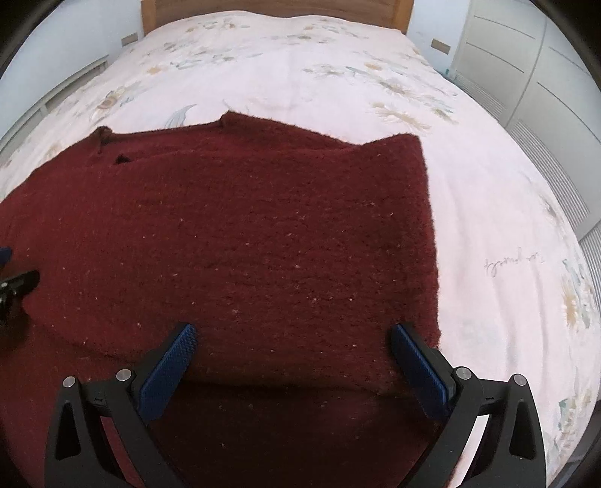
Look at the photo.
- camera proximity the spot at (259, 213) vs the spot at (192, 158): the spot at (259, 213)
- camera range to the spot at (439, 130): 24 centimetres
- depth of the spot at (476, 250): 15 centimetres
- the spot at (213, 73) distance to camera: 30 centimetres
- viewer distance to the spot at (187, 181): 14 centimetres
